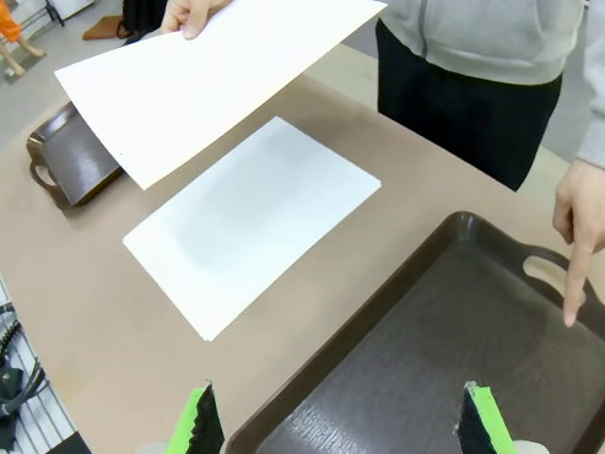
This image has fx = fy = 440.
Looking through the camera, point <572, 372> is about 390 mm away.
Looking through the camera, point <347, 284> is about 499 mm away.
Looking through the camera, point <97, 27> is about 2913 mm away.
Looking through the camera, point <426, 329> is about 448 mm away.
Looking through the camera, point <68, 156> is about 717 mm away.
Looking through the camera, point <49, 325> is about 533 mm away.
